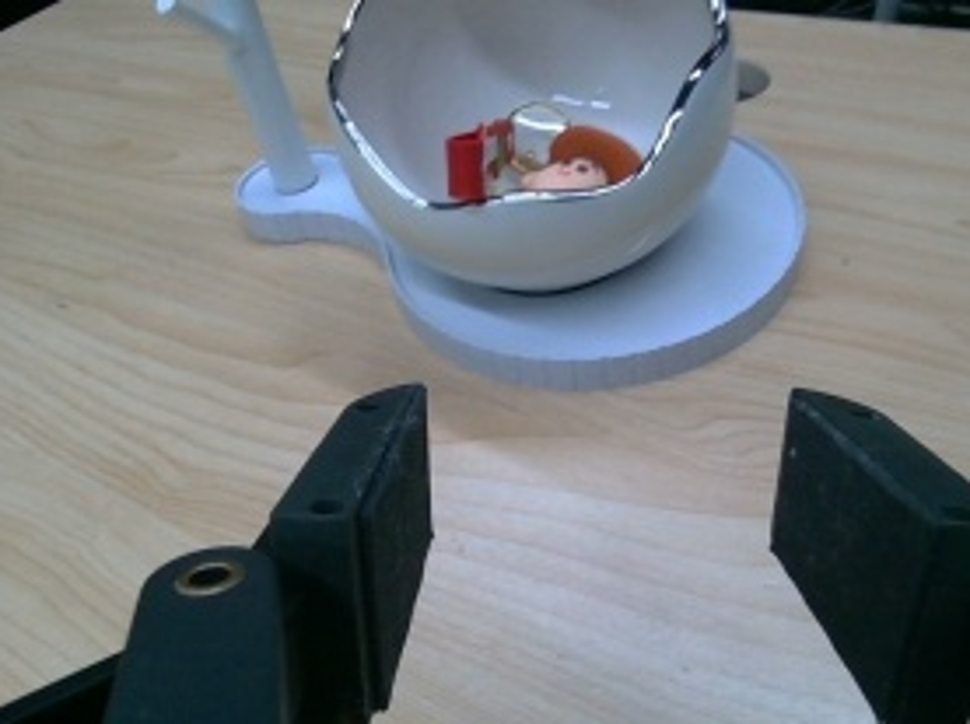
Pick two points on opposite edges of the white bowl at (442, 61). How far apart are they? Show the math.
True size: about 12.1 cm
Edges: (341, 145), (726, 145)
Apparent size = 726 - 341 = 385 px
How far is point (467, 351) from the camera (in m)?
0.27
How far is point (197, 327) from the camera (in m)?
0.32
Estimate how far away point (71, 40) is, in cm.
54.9
